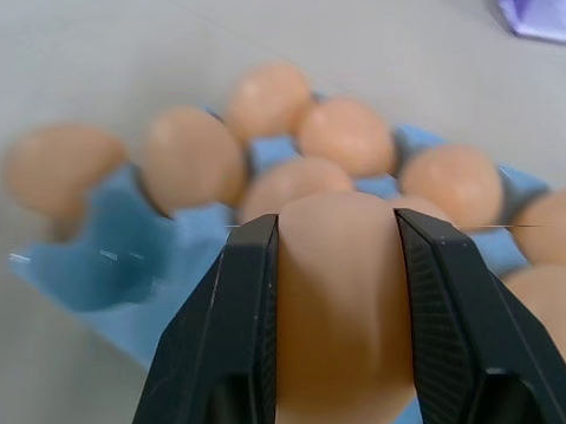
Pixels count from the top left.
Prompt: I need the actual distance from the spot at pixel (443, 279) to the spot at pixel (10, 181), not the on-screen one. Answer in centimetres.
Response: 18.0 cm

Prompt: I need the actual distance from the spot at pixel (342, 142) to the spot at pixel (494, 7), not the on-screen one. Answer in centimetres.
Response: 26.0 cm

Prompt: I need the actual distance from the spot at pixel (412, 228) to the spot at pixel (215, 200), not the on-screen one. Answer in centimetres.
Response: 11.0 cm

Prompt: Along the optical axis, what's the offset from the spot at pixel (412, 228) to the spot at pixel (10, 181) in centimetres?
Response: 10.6 cm

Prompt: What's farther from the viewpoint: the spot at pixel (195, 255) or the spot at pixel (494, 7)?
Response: The spot at pixel (494, 7)

